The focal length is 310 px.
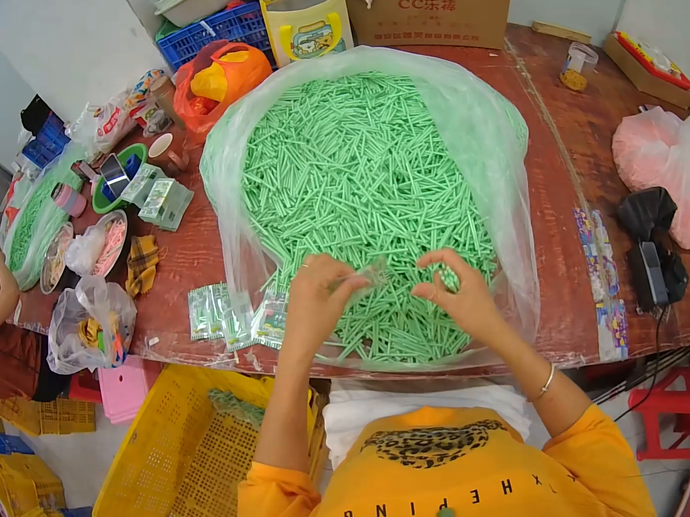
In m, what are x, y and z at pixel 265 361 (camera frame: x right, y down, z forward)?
(-0.139, 0.174, 0.497)

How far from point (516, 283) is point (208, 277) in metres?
0.557

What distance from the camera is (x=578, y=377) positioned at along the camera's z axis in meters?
0.981

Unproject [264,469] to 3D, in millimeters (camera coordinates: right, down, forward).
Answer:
(-109, 265, 317)

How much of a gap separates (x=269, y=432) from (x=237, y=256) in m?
0.281

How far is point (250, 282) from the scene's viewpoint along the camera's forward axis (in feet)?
1.742

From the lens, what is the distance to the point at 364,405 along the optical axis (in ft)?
1.834

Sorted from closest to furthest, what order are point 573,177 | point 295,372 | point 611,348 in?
point 295,372
point 611,348
point 573,177

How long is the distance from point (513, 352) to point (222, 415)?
933 mm

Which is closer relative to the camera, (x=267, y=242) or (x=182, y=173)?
(x=267, y=242)

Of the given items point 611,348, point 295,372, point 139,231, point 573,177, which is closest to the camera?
point 295,372

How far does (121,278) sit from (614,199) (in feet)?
4.011

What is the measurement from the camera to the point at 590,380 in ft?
3.300

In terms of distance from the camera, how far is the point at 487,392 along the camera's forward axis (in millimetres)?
526

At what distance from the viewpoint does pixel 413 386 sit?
1.857 feet

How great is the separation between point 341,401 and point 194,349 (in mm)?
316

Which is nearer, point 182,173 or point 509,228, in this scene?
point 509,228

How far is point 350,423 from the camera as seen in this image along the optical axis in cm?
53.7

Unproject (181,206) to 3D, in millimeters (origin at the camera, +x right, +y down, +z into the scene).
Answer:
(-397, -133, 672)

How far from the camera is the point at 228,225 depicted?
0.481 metres

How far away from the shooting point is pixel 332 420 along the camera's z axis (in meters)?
0.583

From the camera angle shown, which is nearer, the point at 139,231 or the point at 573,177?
the point at 573,177

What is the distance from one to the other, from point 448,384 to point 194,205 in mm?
709
